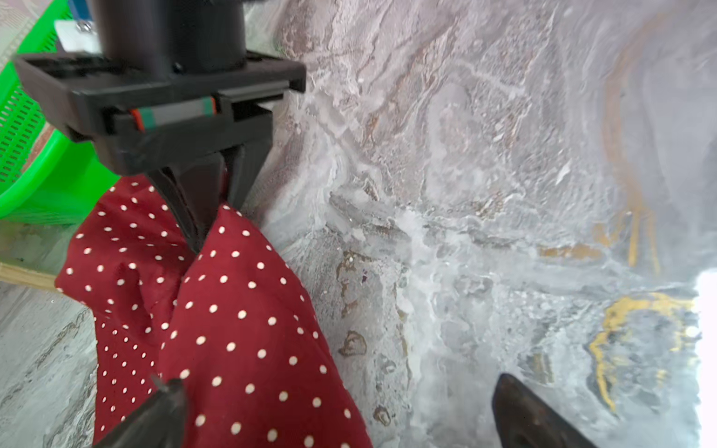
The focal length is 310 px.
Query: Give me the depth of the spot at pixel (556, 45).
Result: 19.6 cm
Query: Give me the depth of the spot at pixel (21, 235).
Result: 39.5 cm
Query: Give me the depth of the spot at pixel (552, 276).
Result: 15.3 cm
